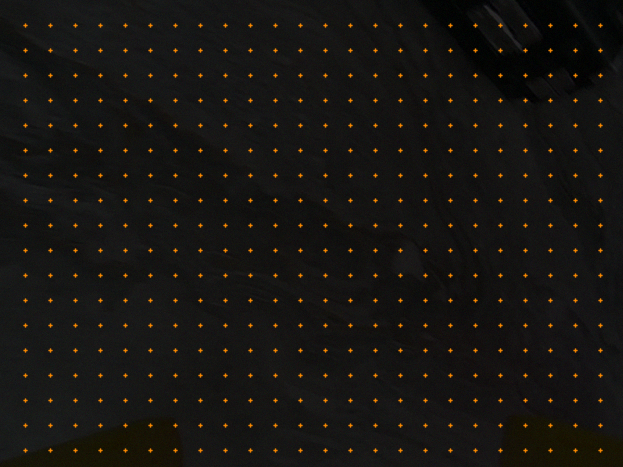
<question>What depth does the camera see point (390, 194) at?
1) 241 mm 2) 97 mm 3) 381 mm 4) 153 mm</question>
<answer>1</answer>
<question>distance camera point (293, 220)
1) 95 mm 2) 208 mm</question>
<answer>2</answer>
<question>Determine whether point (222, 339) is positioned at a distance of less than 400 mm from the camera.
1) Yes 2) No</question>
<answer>1</answer>
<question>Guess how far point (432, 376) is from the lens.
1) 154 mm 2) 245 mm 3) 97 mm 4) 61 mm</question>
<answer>2</answer>
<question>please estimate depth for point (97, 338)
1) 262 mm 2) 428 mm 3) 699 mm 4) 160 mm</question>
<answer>4</answer>
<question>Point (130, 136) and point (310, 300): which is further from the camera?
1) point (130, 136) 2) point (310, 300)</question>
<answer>2</answer>
